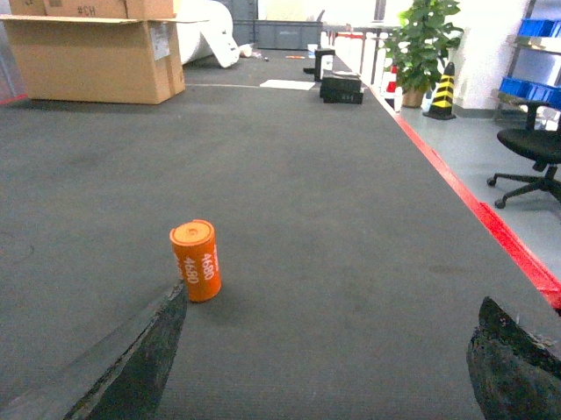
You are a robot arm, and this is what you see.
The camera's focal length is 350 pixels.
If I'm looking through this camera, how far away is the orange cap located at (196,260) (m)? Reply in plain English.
In camera coordinates, the orange cap located at (196,260) has a depth of 0.363 m.
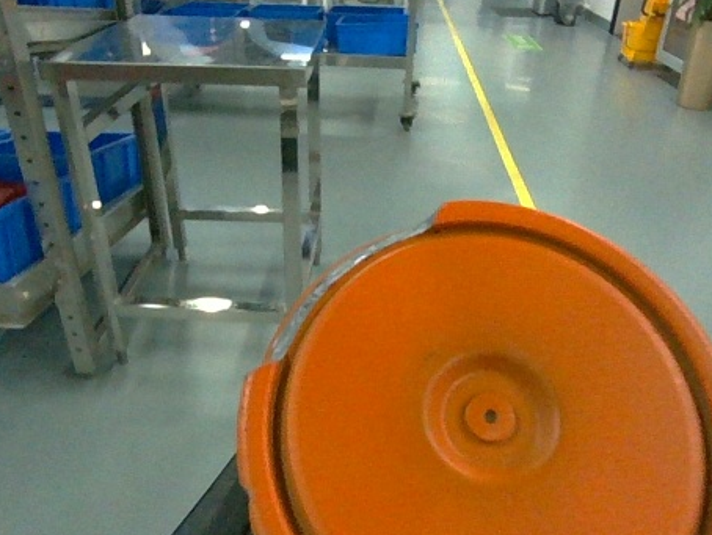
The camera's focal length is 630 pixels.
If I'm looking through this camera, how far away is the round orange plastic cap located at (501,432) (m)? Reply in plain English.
In camera coordinates, the round orange plastic cap located at (501,432) has a depth of 0.068 m.
